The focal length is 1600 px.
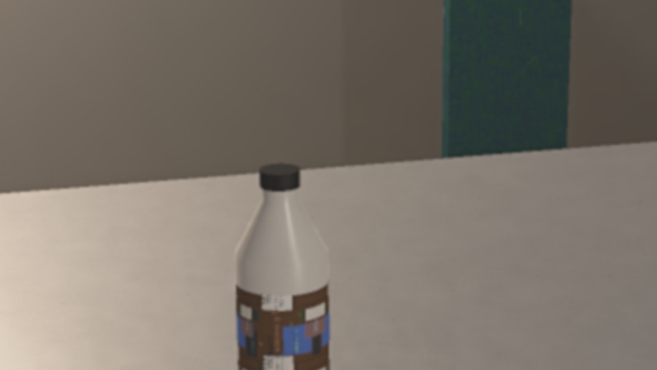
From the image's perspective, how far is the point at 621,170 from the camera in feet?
6.282

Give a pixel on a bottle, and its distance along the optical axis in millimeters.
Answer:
(283, 322), 1159 millimeters

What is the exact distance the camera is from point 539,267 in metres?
1.587

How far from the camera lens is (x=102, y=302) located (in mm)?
1505

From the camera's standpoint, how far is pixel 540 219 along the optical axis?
173.7 centimetres

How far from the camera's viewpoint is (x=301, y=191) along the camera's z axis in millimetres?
1851

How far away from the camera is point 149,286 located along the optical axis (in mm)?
1546

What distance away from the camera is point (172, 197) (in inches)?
72.17
